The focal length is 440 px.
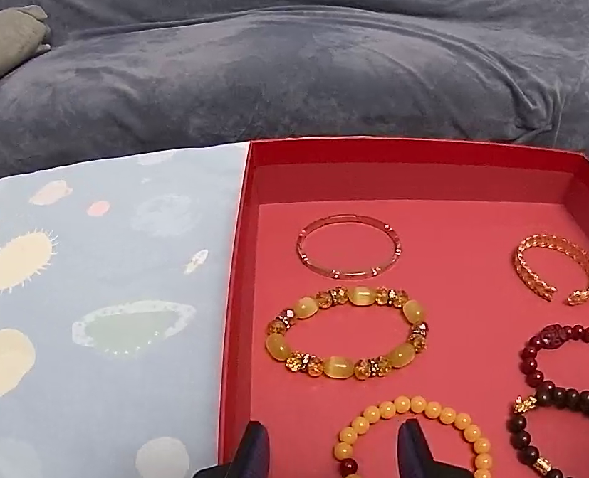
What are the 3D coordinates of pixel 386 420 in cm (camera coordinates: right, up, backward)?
(4.0, -7.8, -17.6)

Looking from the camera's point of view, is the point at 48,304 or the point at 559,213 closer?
the point at 48,304

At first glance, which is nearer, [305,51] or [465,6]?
[305,51]

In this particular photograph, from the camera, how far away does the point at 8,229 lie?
30.9 centimetres

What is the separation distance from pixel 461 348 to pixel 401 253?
7.4 cm

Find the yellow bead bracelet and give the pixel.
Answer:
[345, 450]

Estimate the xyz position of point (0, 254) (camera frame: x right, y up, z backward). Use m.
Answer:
(-0.228, -0.001, -0.285)

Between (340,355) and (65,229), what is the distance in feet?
0.75

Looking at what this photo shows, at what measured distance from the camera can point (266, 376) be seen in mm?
196

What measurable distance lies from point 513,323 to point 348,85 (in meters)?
0.60

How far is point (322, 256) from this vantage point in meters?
0.26

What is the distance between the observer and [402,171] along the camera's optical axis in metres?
0.29

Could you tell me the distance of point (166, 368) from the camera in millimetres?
203

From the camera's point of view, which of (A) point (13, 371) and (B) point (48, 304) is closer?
(A) point (13, 371)

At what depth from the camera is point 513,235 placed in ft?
0.89

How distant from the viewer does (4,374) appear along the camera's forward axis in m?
0.20

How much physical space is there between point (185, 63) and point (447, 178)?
0.62 metres

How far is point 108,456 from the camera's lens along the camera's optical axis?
16.7 centimetres
